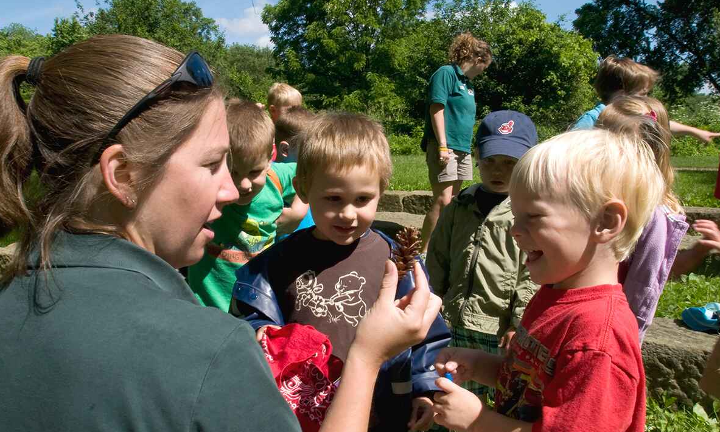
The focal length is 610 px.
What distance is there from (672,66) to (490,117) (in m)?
31.8

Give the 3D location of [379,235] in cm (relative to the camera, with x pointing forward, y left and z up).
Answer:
(228, -7, -7)

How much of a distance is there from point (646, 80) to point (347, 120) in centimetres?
292

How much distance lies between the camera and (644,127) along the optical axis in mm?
2791

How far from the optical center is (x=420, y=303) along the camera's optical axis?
4.70ft

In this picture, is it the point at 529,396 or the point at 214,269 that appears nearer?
the point at 529,396

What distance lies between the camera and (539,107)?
2603 centimetres

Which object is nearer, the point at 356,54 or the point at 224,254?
the point at 224,254

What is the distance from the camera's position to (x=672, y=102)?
30.0m

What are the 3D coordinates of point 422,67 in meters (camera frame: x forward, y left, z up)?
(32.28, -3.31, 7.89)

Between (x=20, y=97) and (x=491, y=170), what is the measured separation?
2.22 m

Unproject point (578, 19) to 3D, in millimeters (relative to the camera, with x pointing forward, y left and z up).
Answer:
(34713, -12602, 11318)

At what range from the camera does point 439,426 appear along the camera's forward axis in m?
3.44

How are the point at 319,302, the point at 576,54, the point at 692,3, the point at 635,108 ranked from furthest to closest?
the point at 692,3 > the point at 576,54 > the point at 635,108 > the point at 319,302

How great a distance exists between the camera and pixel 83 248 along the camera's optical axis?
3.39 feet

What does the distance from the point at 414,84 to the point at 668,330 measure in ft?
99.7

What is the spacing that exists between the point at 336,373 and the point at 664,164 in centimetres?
186

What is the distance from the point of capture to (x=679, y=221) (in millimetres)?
2506

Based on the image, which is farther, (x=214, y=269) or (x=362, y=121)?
(x=214, y=269)

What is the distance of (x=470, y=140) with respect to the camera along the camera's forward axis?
5830 mm

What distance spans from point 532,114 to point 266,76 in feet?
123

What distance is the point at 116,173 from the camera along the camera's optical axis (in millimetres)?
1149

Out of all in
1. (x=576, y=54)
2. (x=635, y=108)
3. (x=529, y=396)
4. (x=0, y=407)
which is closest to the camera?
(x=0, y=407)
